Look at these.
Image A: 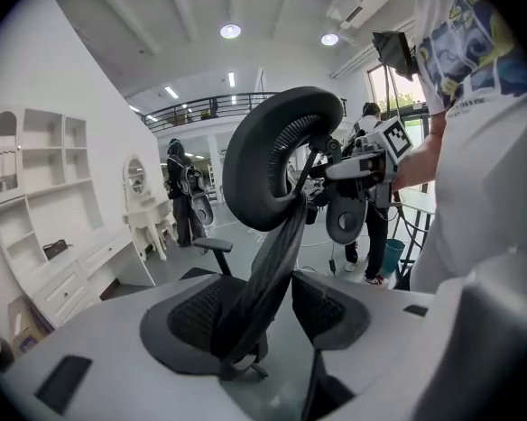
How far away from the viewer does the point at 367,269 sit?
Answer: ~3 feet
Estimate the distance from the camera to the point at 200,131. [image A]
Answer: ~12 feet
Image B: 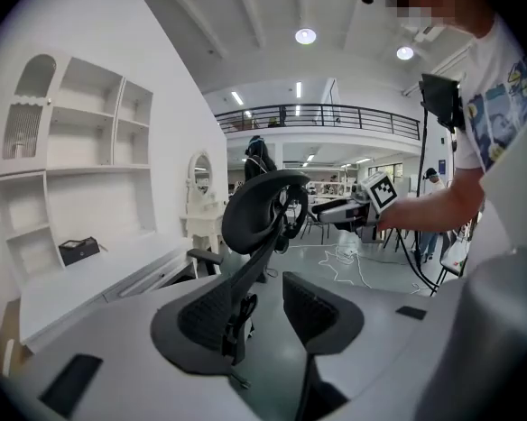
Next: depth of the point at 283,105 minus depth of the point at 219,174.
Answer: ~5 feet
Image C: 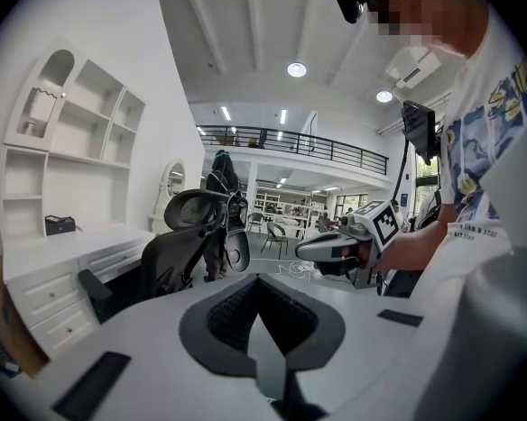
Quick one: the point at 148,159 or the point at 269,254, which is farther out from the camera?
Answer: the point at 269,254
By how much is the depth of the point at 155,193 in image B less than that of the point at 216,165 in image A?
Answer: 10 feet
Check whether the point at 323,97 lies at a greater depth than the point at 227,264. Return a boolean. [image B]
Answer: true
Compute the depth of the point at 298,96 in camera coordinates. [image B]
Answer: ~17 feet
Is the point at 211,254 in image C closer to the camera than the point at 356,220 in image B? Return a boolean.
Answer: false
